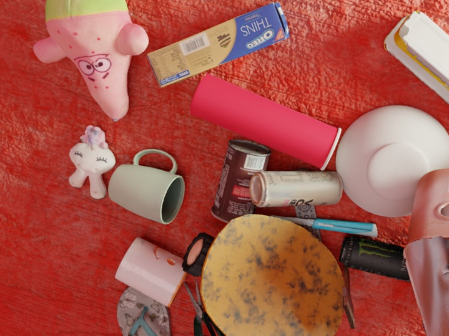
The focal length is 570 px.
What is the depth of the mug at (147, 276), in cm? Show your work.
Edge pixels: (124, 254), (181, 285)
Physical span across the view: about 11.0 cm
Span in pixels = sqrt((181 - 124)^2 + (285 - 254)^2) = 65 px
Depth = focal length * physical span / span in pixels = 570 * 11.0 / 65 = 96.5 cm
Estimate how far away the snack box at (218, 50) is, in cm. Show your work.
Edge pixels: (153, 72), (286, 18)
Physical span across the view: about 21.2 cm
Span in pixels = sqrt((286 - 153)^2 + (72 - 18)^2) = 144 px
Depth = focal length * physical span / span in pixels = 570 * 21.2 / 144 = 83.9 cm
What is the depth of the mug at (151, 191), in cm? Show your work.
Edge pixels: (114, 170), (181, 204)
Physical span across the view: about 12.3 cm
Span in pixels = sqrt((181 - 114)^2 + (204 - 170)^2) = 75 px
Depth = focal length * physical span / span in pixels = 570 * 12.3 / 75 = 93.5 cm
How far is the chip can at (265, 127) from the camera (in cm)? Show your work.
Edge pixels: (194, 91), (335, 150)
Physical span across the view: about 23.0 cm
Span in pixels = sqrt((335 - 194)^2 + (150 - 91)^2) = 153 px
Depth = focal length * physical span / span in pixels = 570 * 23.0 / 153 = 85.7 cm
